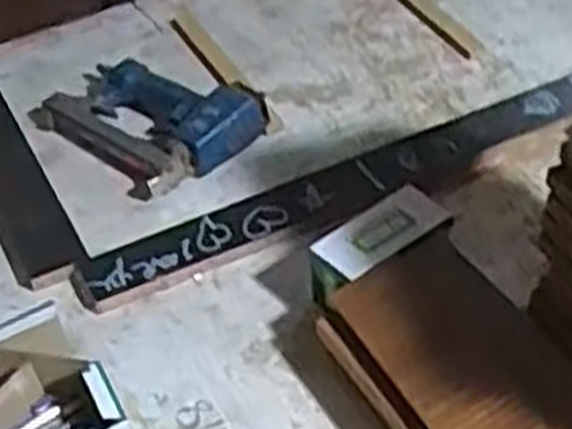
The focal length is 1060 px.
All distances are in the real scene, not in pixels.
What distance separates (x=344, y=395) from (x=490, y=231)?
226mm

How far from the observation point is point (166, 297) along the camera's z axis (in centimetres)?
89.5

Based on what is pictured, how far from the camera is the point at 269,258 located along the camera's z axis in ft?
3.047

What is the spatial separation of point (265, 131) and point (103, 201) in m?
0.174

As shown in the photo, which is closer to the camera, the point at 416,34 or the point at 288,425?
the point at 288,425

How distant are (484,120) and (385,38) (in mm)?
175

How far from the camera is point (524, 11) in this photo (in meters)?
1.249

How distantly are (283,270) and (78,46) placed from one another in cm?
41.1

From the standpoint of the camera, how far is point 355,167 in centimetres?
97.3

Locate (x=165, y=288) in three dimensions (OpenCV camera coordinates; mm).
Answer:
(-103, 63, 899)

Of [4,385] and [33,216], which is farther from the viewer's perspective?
[33,216]

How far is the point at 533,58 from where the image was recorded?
3.736 feet

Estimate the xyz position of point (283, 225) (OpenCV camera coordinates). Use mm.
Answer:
(-2, 10, 940)

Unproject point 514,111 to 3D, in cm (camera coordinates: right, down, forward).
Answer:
(22.0, -9.9, 105.0)

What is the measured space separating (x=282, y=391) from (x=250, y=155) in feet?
0.943

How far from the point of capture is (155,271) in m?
0.901

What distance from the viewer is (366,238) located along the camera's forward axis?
842 mm

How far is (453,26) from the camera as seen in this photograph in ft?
3.900

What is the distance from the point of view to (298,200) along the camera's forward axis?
3.130ft

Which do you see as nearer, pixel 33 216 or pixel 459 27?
pixel 33 216

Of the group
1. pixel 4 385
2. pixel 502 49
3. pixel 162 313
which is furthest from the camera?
pixel 502 49

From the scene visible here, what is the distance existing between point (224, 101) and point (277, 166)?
8.1cm

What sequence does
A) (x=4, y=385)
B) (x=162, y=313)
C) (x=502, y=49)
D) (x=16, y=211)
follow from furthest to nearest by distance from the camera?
(x=502, y=49)
(x=16, y=211)
(x=162, y=313)
(x=4, y=385)
